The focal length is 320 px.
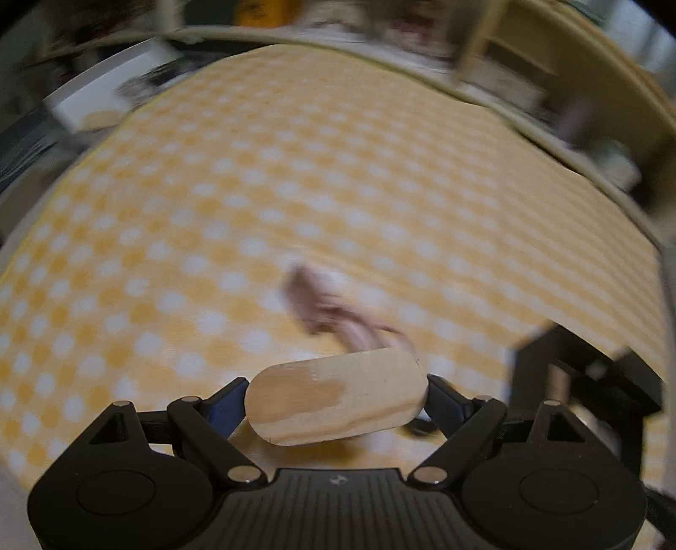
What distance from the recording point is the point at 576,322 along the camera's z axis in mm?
337

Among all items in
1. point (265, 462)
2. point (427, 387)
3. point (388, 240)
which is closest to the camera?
point (427, 387)

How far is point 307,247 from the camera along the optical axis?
0.302m

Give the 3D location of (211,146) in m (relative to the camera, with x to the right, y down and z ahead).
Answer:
(-0.152, -0.194, 0.324)

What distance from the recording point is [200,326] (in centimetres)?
24.8

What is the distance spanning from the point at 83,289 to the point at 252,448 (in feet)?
0.725

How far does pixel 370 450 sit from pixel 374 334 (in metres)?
0.100

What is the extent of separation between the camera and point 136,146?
30.0 cm

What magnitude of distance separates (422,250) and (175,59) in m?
0.723

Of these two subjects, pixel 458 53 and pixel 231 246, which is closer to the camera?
pixel 231 246

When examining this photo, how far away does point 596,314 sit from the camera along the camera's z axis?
0.349m

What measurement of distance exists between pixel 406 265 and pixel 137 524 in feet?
1.027

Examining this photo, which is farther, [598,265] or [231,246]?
[598,265]

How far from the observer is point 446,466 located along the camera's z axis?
6.3 centimetres

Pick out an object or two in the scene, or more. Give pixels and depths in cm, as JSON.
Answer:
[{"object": "cloth", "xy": [296, 169], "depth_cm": 33.5}, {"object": "wood block", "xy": [336, 398], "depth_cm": 12.3}]

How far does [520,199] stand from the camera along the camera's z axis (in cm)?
40.4

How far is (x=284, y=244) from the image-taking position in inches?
11.71

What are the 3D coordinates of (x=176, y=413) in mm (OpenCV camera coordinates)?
(-50, 33, 85)
